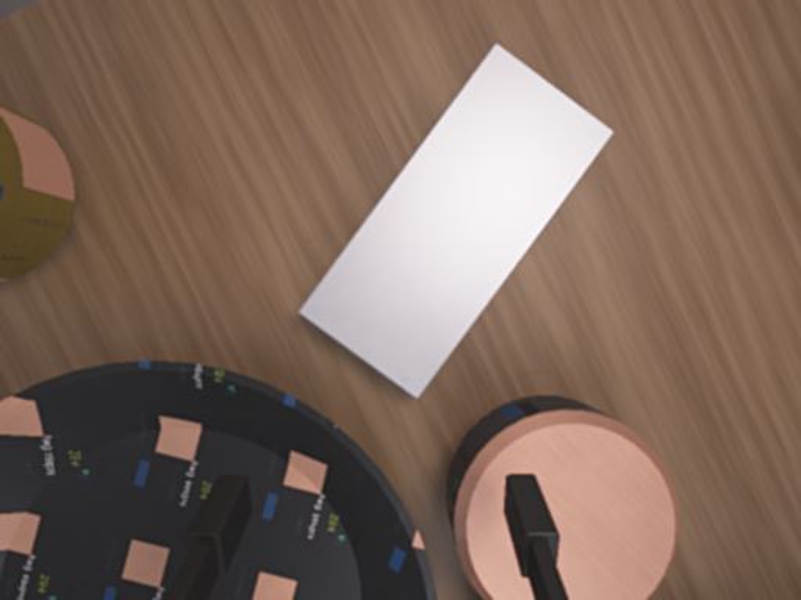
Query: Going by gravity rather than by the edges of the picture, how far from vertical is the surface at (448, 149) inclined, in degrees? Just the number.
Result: 90
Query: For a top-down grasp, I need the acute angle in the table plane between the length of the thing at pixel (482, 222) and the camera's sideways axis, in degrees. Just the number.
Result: 54
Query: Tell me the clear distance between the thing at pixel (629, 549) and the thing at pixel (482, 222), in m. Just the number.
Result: 0.03
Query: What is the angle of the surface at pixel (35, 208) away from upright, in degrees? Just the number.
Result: 0
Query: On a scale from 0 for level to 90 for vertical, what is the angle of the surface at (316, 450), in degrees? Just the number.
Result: 39
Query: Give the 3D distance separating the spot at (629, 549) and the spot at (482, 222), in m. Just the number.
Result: 0.13
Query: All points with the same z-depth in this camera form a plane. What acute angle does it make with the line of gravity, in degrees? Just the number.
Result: 89
